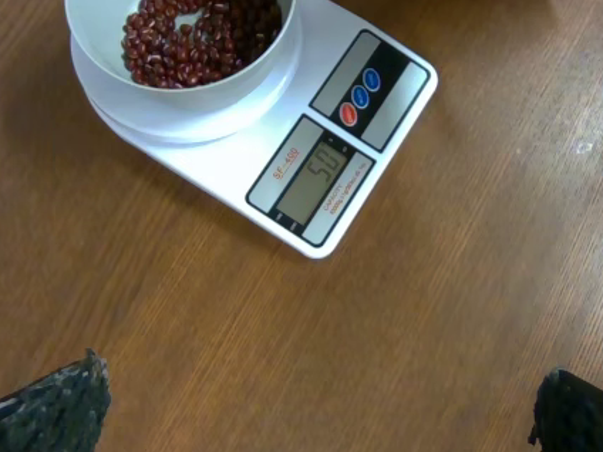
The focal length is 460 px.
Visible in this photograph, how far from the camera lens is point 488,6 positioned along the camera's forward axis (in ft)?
1.08

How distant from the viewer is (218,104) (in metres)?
0.27

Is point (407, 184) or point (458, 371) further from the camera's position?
point (407, 184)

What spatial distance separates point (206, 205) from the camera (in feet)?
1.01

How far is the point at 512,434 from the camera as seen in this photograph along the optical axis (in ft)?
0.88

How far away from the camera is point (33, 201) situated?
1.025ft

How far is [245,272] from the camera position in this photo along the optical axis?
0.972 ft

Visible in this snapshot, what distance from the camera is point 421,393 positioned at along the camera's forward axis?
0.905 feet

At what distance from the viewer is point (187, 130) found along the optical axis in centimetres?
27.9

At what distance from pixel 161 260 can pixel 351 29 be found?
19.6 cm

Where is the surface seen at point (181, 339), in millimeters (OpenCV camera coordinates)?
(-74, 70, 289)

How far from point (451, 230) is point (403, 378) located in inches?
3.89

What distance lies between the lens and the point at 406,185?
11.98 inches

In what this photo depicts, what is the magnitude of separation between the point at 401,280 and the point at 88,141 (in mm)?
229

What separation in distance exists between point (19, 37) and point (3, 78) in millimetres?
33

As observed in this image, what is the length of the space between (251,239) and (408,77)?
14.9 cm

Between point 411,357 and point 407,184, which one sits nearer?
point 411,357

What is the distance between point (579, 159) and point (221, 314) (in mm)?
260

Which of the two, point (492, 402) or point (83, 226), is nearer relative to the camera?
point (492, 402)

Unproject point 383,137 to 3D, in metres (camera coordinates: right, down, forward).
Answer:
(0.053, -0.057, 0.295)

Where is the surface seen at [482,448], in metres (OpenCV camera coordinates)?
(0.109, 0.133, 0.268)
